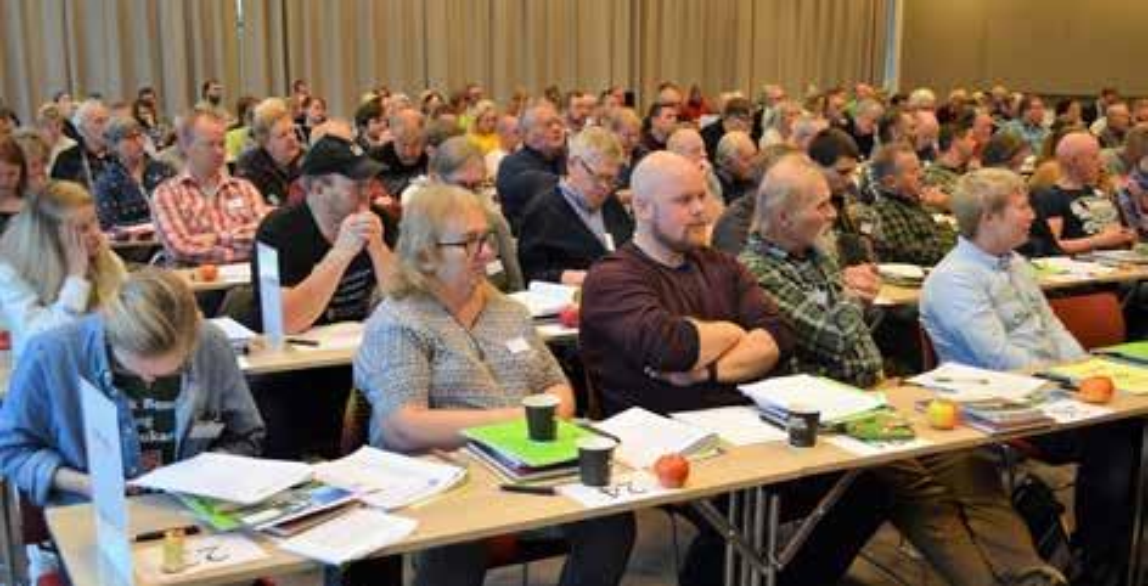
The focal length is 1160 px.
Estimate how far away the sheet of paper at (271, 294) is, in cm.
339.3
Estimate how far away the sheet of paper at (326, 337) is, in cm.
358.8
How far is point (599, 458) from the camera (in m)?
2.287
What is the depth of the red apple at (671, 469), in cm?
229.8
